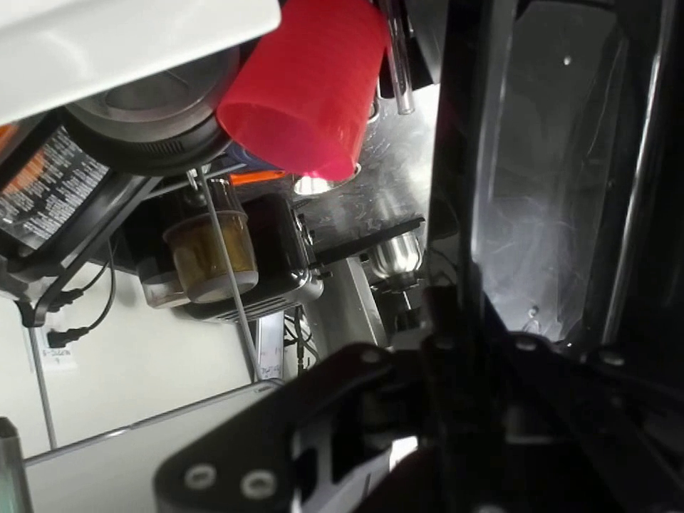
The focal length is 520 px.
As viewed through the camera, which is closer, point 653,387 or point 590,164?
point 653,387

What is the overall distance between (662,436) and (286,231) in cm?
102.3

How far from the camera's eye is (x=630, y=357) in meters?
0.118

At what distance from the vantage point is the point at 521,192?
0.191 m

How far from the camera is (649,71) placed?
0.606 feet

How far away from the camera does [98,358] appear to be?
0.754 metres

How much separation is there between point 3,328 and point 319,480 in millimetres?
607

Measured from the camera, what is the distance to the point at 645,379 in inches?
4.35

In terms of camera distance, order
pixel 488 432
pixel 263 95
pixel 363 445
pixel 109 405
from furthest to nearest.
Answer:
pixel 109 405 > pixel 263 95 > pixel 363 445 > pixel 488 432

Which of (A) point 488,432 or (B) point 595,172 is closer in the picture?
(A) point 488,432

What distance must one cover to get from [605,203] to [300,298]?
1103 millimetres

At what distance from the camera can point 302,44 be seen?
26.4 centimetres

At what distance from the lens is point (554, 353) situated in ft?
0.403

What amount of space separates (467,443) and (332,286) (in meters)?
1.946

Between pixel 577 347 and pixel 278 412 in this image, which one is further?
pixel 577 347

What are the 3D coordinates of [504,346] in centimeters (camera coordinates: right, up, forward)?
(4.0, -2.2, 12.8)

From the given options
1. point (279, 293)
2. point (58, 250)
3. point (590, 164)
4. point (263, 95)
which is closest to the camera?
point (590, 164)

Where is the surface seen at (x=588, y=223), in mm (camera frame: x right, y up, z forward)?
(97, 13, 201)

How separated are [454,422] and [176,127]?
0.235m

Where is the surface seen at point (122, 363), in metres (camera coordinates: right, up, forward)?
(-0.335, -0.164, 0.814)

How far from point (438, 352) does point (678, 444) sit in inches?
2.06

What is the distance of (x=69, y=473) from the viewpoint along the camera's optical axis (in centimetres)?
63.5

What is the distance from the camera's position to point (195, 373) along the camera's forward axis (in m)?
1.099
